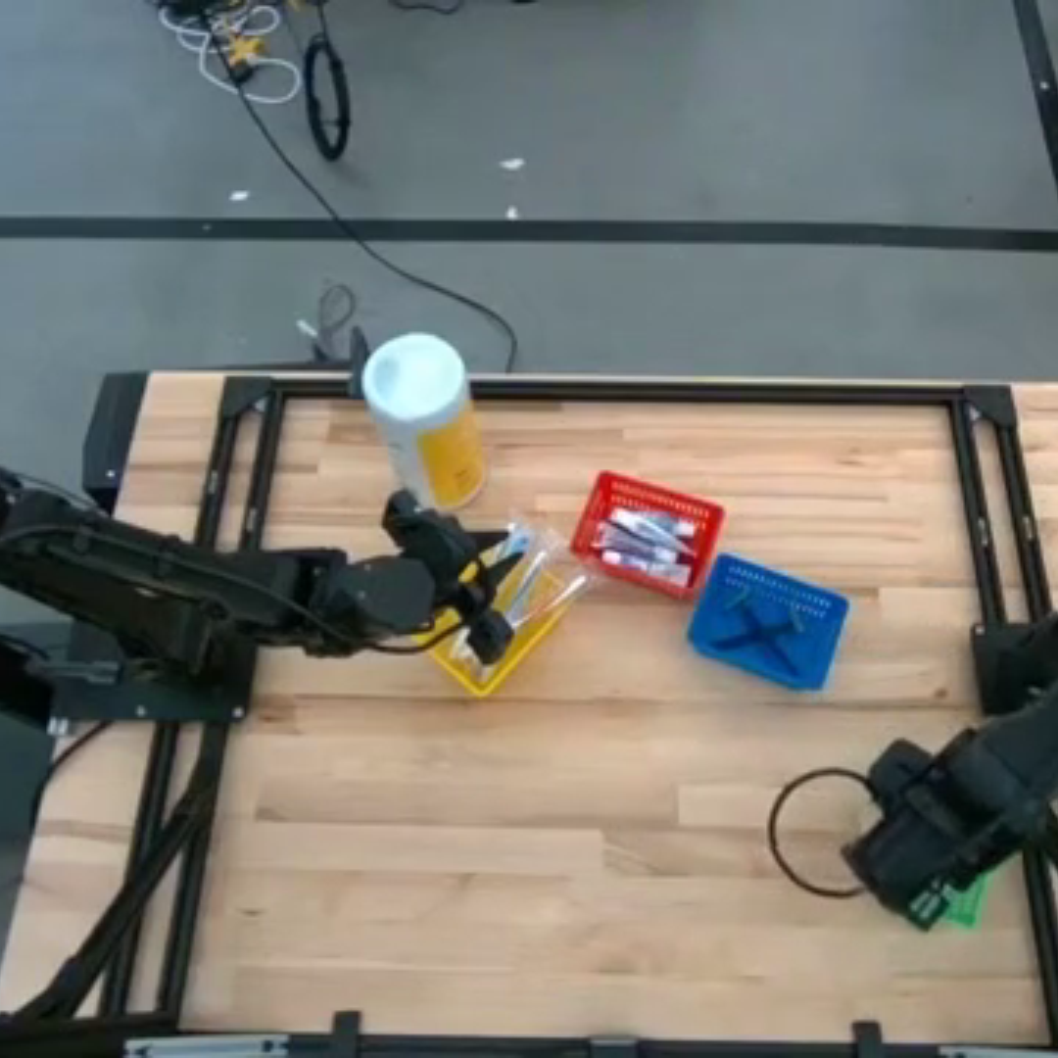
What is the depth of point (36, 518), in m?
0.682
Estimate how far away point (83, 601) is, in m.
0.812
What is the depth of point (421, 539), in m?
0.814
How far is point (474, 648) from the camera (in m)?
0.855
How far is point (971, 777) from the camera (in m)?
0.625
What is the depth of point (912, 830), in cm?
67.5
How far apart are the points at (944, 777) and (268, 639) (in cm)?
53.0
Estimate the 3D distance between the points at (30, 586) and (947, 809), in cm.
73.9
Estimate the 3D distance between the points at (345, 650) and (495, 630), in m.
0.129
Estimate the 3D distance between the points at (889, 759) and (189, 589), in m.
0.595
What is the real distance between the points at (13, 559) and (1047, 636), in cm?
89.1
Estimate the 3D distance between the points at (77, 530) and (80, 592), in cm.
13.8
